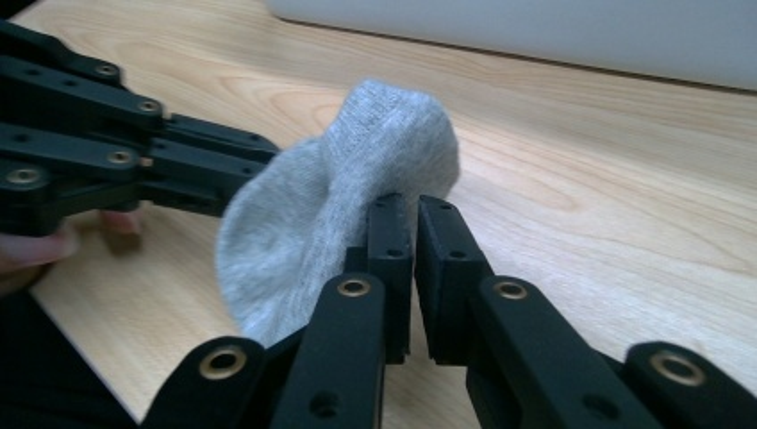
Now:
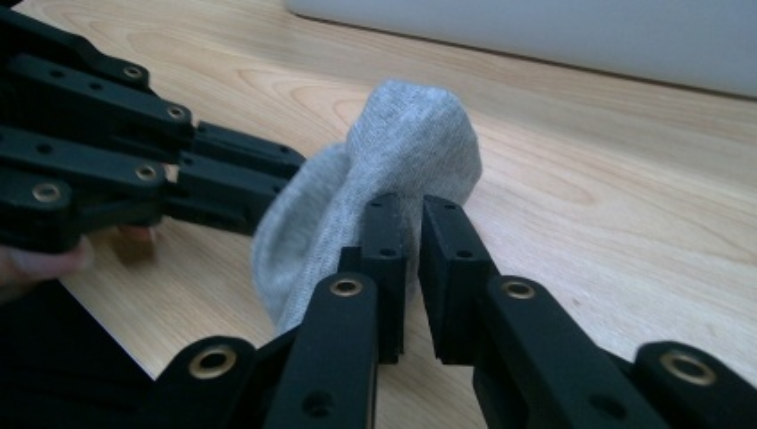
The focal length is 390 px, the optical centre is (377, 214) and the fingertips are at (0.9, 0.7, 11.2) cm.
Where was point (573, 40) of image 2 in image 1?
[558, 35]
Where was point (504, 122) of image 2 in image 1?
[486, 124]
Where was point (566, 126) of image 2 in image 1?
[551, 126]
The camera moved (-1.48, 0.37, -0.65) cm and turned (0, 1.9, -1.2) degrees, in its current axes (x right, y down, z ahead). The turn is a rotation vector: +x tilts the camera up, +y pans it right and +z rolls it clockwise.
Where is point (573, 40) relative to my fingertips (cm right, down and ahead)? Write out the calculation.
In image 1: (558, 35)
Lens distortion: small
Corrected for the turn = (558, 35) rotated by (0, -1.9, 1.2) degrees = (546, 41)
Parallax in x = 546 − 573 = -27 px
Pixels from centre = 546 − 377 = 169 px
Depth = (focal length × move right − pixels from centre × move ahead) / parallax = (390 × (-1.48) − 169 × (-0.65)) / (-27) = (-577.2 − (-109.85)) / (-27) = -467.35 / (-27) = 17.3 cm
Right of the camera = (x − centre x) × depth / focal length = (573 − 377) × 17.3 / 390 = 8.7 cm
Down from the camera = (y − centre y) × depth / focal length = (40 − 214) × 17.3 / 390 = -7.7 cm
From the fingertips = (right, down, depth) − fingertips = (8.7, -7.7, 17.3) − (0.9, 0.7, 11.2) = (7.8, -8.4, 6.1) cm
Would the fingertips close on that exact spot? no
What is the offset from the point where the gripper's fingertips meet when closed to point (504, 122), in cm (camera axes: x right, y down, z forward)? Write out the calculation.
In image 1: (486, 124)
Lens distortion: small
Corrected for the turn = (486, 124) rotated by (0, -1.9, 1.2) degrees = (474, 127)
Parallax in x = 474 − 504 = -30 px
Pixels from centre = 474 − 377 = 97 px
Depth = (focal length × move right − pixels from centre × move ahead) / parallax = (390 × (-1.48) − 97 × (-0.65)) / (-30) = (-577.2 − (-63.05)) / (-30) = -514.15 / (-30) = 17.1 cm
Right of the camera = (x − centre x) × depth / focal length = (504 − 377) × 17.1 / 390 = 5.6 cm
Down from the camera = (y − centre y) × depth / focal length = (122 − 214) × 17.1 / 390 = -4.0 cm
From the fingertips = (right, down, depth) − fingertips = (5.6, -4.0, 17.1) − (0.9, 0.7, 11.2) = (4.7, -4.7, 5.9) cm
Would the fingertips close on that exact spot? no
